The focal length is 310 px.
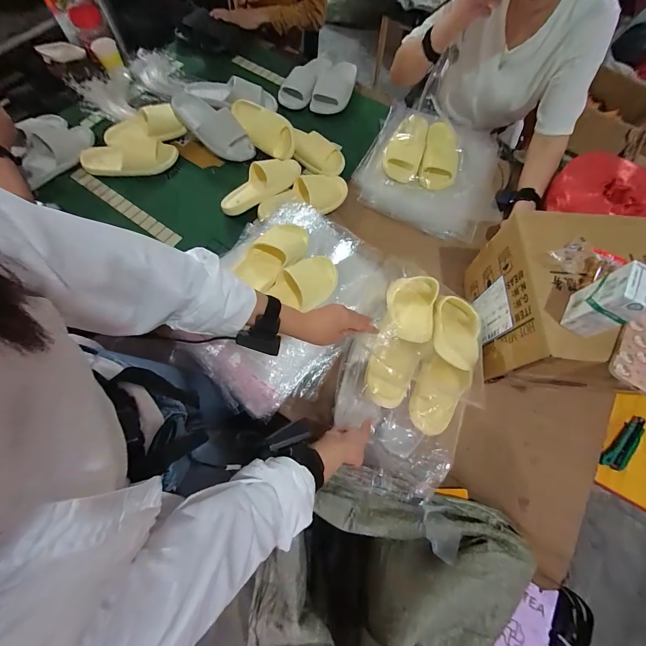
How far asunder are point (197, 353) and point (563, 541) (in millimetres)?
792

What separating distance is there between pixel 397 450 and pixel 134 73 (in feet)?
4.189

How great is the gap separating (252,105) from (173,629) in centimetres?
103.5

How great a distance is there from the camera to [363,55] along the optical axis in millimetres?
1760

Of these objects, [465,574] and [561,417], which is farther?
[561,417]

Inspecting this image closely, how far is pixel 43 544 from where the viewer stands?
167mm

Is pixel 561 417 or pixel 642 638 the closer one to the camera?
pixel 561 417

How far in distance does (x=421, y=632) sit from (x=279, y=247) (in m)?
0.691

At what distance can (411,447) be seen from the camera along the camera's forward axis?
60.1 centimetres

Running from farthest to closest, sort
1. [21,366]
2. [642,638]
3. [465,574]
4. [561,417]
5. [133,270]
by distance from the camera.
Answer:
1. [642,638]
2. [561,417]
3. [465,574]
4. [133,270]
5. [21,366]

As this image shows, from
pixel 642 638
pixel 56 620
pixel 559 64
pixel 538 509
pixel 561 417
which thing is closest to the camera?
pixel 56 620

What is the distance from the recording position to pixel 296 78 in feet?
3.078

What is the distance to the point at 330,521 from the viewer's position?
576 mm

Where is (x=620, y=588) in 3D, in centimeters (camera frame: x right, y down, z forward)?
(102.4, 91.1, 105.1)

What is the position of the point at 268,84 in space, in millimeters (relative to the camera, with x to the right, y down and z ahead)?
(-168, -741, 945)

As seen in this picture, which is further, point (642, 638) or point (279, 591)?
point (642, 638)

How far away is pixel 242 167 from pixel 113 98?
455mm

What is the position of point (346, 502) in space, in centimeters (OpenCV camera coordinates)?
(4.6, 34.7, 59.3)

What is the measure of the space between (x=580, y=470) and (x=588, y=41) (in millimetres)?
911

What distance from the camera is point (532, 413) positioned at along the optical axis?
662 millimetres

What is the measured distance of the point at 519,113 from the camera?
868 millimetres

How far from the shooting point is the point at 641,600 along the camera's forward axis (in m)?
1.027

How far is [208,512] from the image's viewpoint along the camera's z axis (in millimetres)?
319
